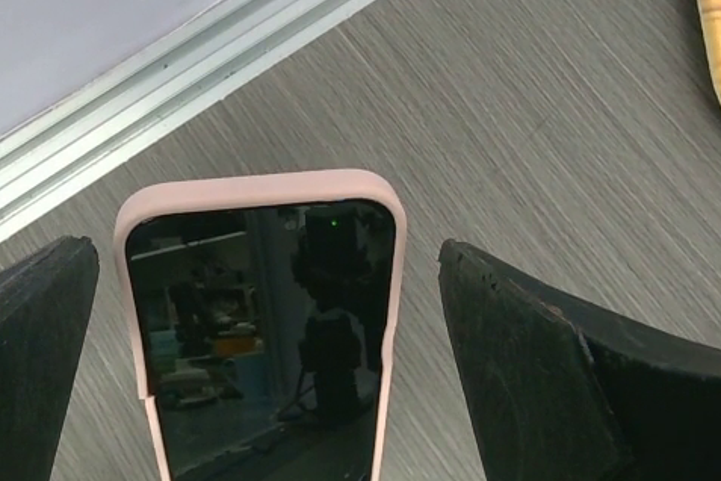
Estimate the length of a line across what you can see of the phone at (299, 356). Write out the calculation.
True size ≈ 7.3 cm
Edge pixels: (133, 356), (392, 356)
Size in the image = 392 − 133 = 259 px
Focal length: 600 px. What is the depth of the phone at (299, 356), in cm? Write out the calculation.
Distance = focal length × true size ÷ size in the image = 600 × 7.3 ÷ 259 = 16.9 cm
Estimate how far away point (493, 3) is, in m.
0.344
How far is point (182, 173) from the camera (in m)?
0.321
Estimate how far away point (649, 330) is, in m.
0.092
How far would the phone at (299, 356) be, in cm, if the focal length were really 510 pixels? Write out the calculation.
Distance = focal length × true size ÷ size in the image = 510 × 7.3 ÷ 259 = 14.4 cm
